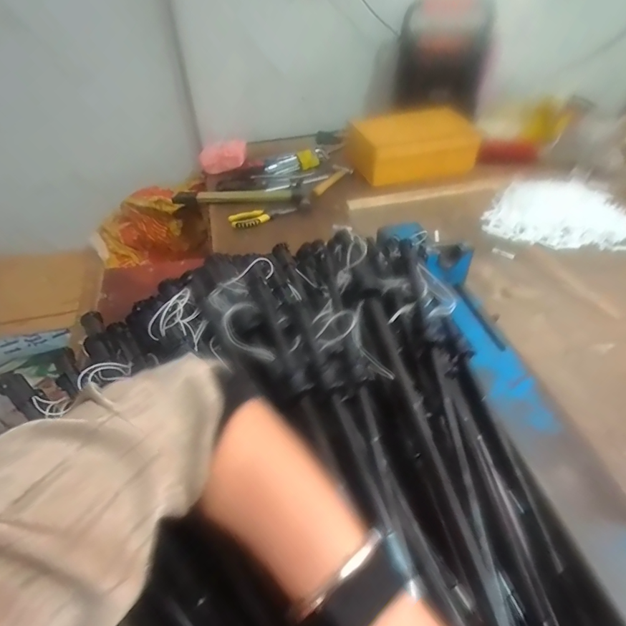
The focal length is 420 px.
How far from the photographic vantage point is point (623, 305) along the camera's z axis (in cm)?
68.3

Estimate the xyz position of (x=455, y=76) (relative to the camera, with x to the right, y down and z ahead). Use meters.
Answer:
(0.374, -0.623, 1.096)

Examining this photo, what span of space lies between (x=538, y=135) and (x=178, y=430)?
1172 millimetres

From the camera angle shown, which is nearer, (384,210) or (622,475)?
(622,475)

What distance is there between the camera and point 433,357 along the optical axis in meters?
0.437

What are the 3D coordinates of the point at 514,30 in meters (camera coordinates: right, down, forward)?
(0.705, -0.988, 1.455)

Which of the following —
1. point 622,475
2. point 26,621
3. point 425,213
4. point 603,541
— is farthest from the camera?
point 425,213

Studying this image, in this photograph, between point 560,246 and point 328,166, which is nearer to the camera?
point 560,246

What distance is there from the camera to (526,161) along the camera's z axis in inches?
39.75

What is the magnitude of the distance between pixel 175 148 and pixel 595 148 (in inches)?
43.16

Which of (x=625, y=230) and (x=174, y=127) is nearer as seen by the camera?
(x=625, y=230)

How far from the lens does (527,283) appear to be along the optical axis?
2.440ft

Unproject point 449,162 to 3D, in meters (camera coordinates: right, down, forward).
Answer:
(0.331, -0.365, 1.008)

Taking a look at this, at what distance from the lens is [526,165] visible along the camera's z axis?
1.003m

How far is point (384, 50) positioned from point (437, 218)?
63.3 centimetres

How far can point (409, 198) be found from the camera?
968mm

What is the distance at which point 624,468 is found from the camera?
49.4 centimetres

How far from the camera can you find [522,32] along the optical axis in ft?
4.765

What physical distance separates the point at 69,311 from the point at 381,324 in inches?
51.11

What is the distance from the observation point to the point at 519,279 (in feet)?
2.459

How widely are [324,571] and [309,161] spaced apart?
3.435 feet

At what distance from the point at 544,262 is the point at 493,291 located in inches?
5.31

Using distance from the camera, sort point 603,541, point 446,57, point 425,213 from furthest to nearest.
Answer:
point 446,57 → point 425,213 → point 603,541
